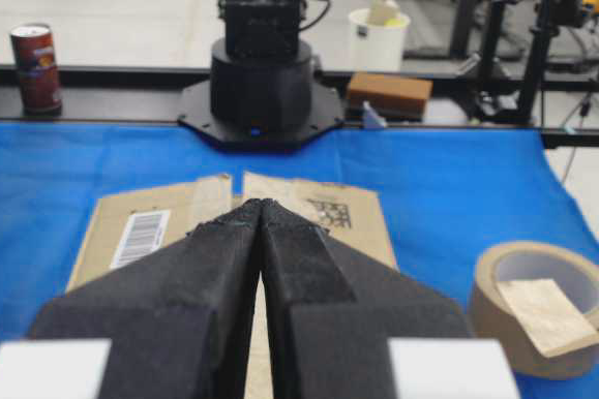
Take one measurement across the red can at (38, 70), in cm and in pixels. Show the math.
Actual span ≈ 5.3 cm
Edge pixels: (17, 74), (56, 68)
Apparent span = √((56 - 17)² + (74 - 68)²) = 39 px
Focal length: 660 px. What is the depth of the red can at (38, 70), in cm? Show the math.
Distance = focal length · actual span / apparent span = 660 · 5.3 / 39 = 89.7 cm
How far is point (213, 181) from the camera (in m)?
0.49
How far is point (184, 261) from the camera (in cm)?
9.6
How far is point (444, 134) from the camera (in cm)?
79.1
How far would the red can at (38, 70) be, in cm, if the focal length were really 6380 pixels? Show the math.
Distance = focal length · actual span / apparent span = 6380 · 5.3 / 39 = 867.0 cm
